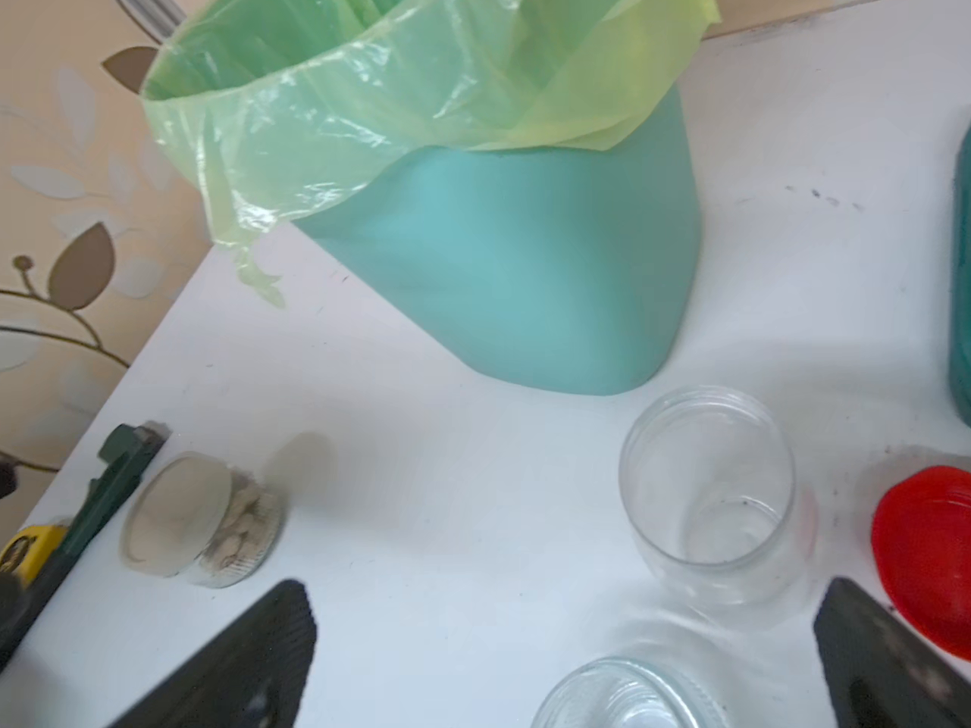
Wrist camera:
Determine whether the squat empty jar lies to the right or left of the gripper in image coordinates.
right
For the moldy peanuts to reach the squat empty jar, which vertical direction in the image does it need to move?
down
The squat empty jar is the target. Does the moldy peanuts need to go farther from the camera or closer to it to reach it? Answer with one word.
closer
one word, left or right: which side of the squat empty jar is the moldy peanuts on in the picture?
left
